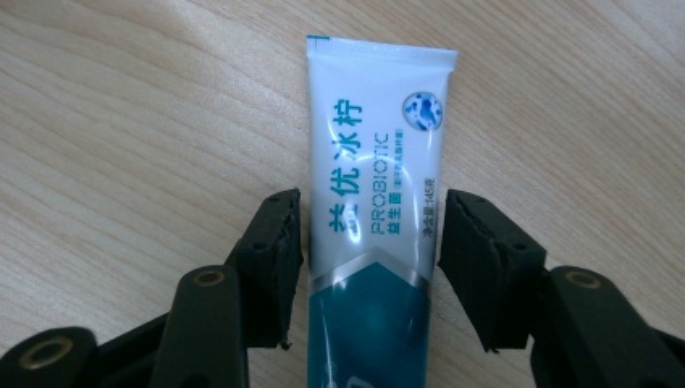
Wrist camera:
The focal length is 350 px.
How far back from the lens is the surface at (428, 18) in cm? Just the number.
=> 11.8
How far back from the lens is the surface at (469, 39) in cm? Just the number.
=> 11.8
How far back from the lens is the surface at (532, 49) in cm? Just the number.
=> 11.9
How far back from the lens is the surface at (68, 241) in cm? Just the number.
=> 11.1
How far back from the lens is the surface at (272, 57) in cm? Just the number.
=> 11.5
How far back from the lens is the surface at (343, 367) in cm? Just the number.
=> 8.1
